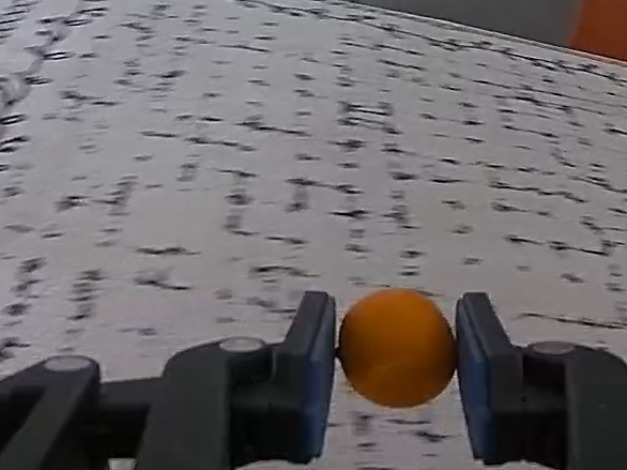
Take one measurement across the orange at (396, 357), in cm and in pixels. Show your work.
True size ≈ 2.1 cm
Endpoints: (396, 289), (396, 408)
Apparent size = 408 − 289 = 119 px
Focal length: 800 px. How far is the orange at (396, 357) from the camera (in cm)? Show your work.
Depth = focal length × true size ÷ apparent size = 800 × 2.1 ÷ 119 = 14.1 cm
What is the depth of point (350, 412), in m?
0.233
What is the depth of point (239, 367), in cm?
9.7
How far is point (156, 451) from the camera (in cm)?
7.3
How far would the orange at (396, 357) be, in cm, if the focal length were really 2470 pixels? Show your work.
Depth = focal length × true size ÷ apparent size = 2470 × 2.1 ÷ 119 = 43.6 cm
